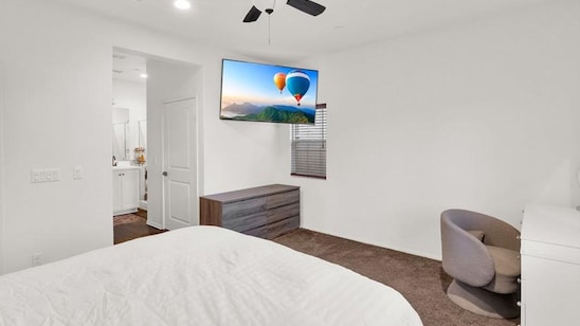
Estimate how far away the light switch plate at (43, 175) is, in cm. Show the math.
Edge pixels: (30, 176), (60, 174)
Physical size ≈ 26.8 cm
Size in the image = √((60 − 30)² + (176 − 174)²) = 30 px
Focal length ≈ 290 px
Depth = focal length × physical size ÷ size in the image = 290 × 26.8 ÷ 30 = 259.1 cm
